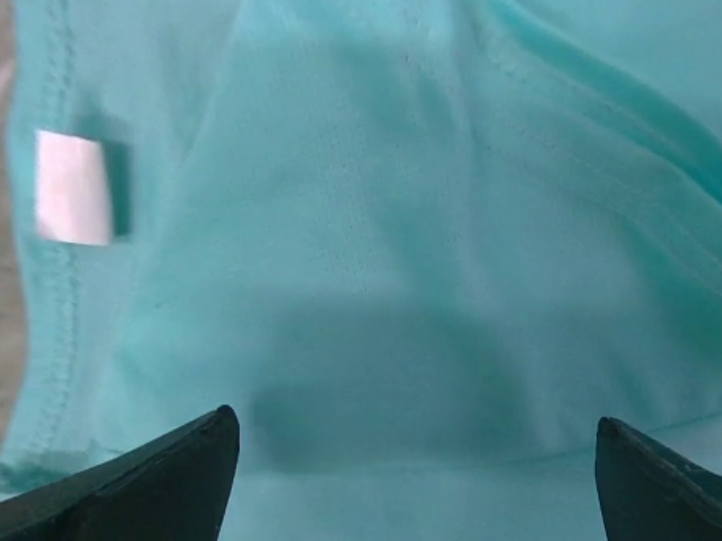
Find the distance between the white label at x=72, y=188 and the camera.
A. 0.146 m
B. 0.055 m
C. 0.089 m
A. 0.146 m
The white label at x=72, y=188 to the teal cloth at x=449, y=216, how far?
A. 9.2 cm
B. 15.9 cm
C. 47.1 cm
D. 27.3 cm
A. 9.2 cm
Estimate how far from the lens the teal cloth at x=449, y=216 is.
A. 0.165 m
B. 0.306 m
A. 0.165 m
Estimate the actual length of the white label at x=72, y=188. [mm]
25 mm
